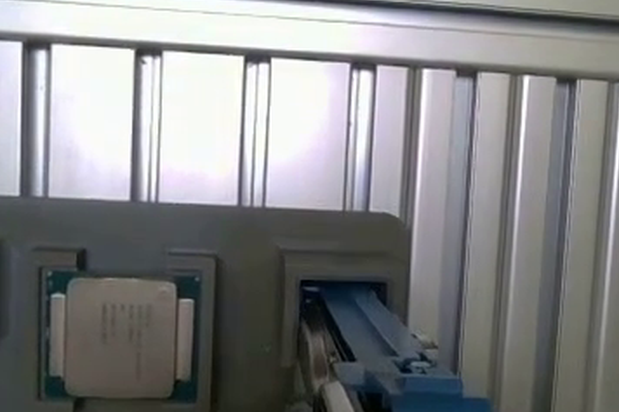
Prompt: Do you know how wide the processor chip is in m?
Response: Somewhere near 0.038 m.

